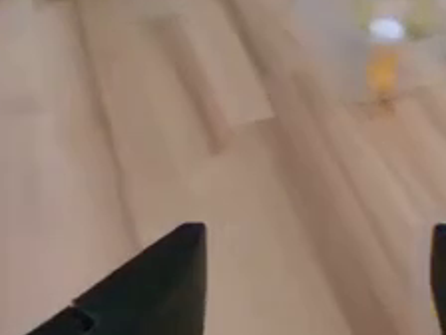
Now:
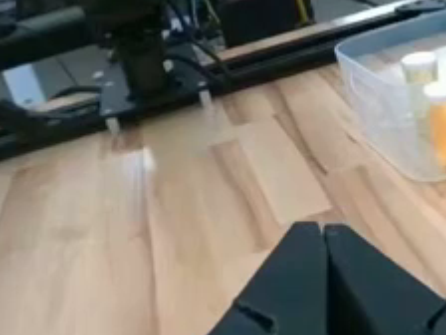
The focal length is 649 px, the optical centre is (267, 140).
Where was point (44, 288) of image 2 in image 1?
[14, 169]
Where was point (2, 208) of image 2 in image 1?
out of view
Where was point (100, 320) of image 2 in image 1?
[79, 211]
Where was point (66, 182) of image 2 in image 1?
[3, 37]
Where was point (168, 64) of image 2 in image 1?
out of view
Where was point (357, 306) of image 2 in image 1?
on the gripper
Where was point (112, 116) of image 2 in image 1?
out of view
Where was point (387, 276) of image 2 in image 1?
on the gripper
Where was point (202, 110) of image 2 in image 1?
out of view
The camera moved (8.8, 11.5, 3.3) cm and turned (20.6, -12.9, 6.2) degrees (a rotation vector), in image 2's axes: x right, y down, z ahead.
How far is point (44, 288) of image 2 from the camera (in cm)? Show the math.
Match in image 1: (14, 169)
Lens distortion: small
Corrected for the turn = (14, 169) rotated by (-20.6, 12.9, -6.2) degrees = (175, 430)
Shift in y = 430 - 288 = 142 px
Pixels from centre = 430 - 140 = 290 px
Depth = (focal length * move down - pixels from centre * move ahead) / shift = (649 * 11.5 - 290 * 3.3) / 142 = (7463.5 - 957) / 142 = 6506.5 / 142 = 45.8 cm
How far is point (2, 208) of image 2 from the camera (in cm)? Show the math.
Match in image 1: out of view, so can't triangulate
Depth: about 61.0 cm
